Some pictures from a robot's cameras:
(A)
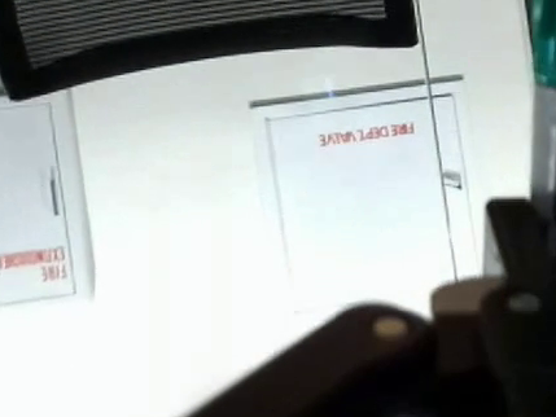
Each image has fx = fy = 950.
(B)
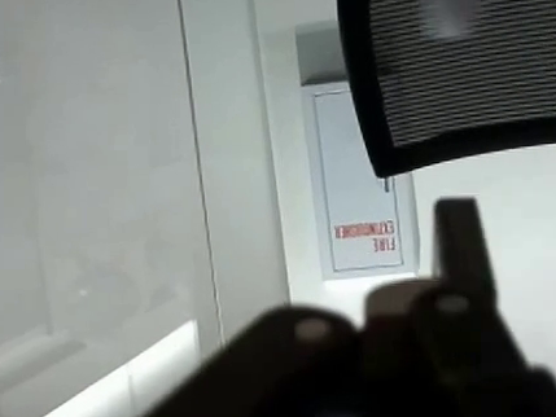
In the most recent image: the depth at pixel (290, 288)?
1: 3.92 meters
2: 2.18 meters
1
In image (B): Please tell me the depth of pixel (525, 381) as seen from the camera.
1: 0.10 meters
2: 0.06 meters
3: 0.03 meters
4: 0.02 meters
1
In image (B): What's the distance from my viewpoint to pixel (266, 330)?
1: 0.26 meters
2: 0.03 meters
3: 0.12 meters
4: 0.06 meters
3
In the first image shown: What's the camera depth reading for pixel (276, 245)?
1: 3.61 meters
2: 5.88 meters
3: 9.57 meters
1
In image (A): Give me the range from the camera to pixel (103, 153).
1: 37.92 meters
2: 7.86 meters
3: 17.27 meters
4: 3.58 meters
4
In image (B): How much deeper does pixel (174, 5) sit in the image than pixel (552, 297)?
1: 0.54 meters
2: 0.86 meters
1
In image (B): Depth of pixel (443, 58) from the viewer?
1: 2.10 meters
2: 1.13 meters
2
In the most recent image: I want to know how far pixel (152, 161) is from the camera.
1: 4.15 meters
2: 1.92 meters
1
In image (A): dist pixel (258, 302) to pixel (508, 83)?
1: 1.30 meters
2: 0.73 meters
1
